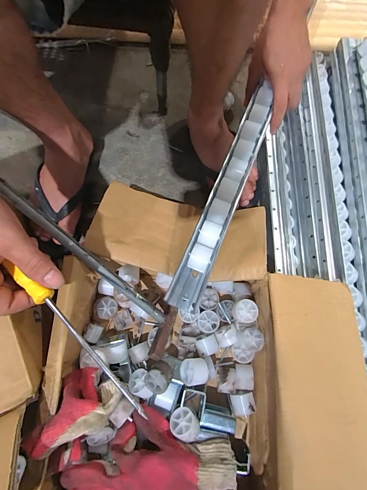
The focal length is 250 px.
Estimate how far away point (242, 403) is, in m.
0.363
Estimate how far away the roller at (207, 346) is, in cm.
40.5
